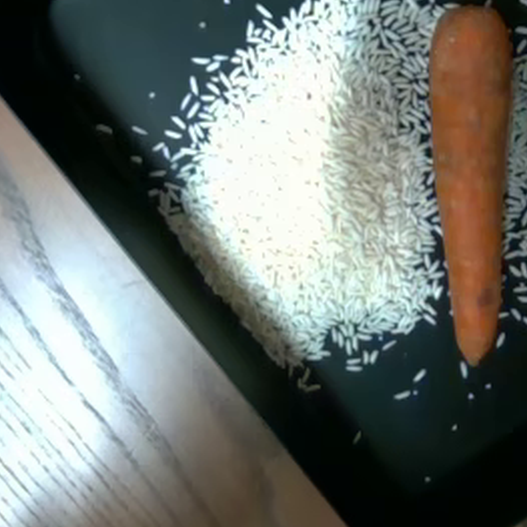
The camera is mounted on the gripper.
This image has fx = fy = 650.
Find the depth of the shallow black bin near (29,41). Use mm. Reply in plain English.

The shallow black bin near (29,41) lies at roughly 235 millimetres from the camera.

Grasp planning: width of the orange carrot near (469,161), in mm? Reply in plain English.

For the orange carrot near (469,161), the width is 24 millimetres.

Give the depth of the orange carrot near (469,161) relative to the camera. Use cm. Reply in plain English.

The orange carrot near (469,161) is at a depth of 22.8 centimetres.

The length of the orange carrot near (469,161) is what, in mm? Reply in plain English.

The span of the orange carrot near (469,161) along its longest direction is 135 millimetres.

